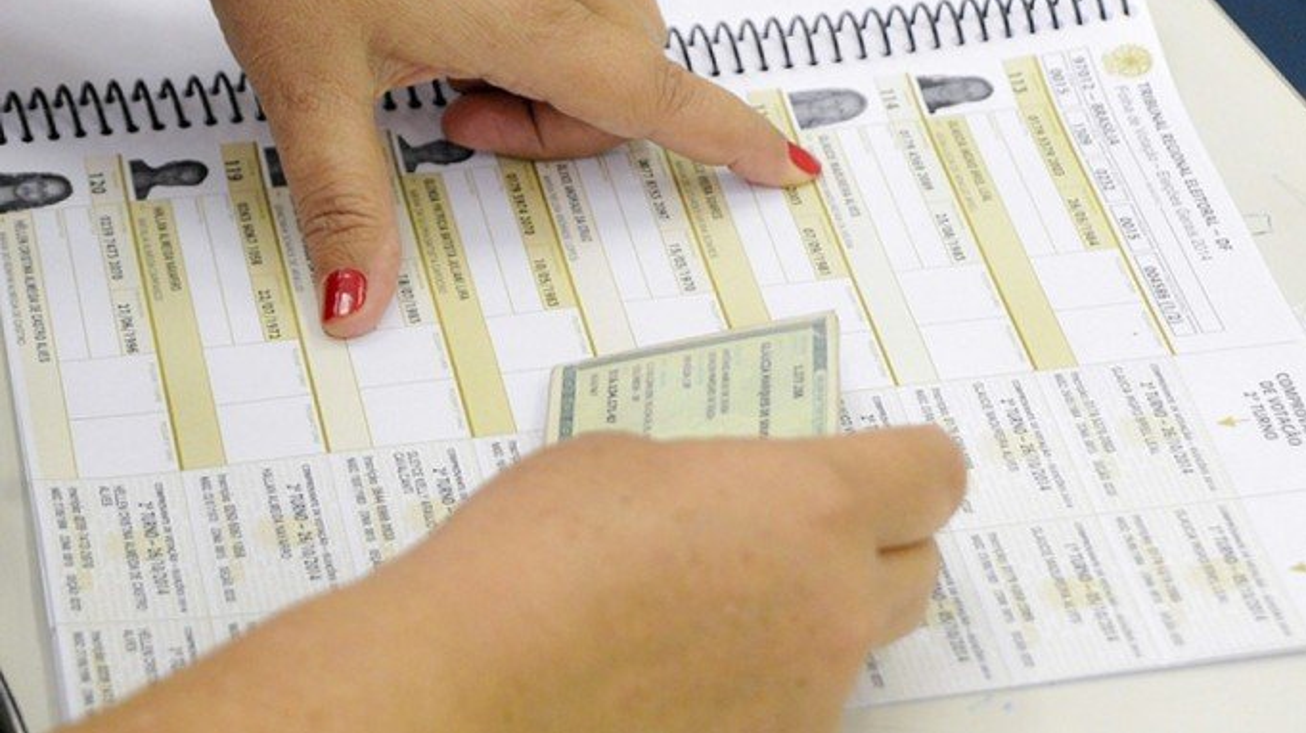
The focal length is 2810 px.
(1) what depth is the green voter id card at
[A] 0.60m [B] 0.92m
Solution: A
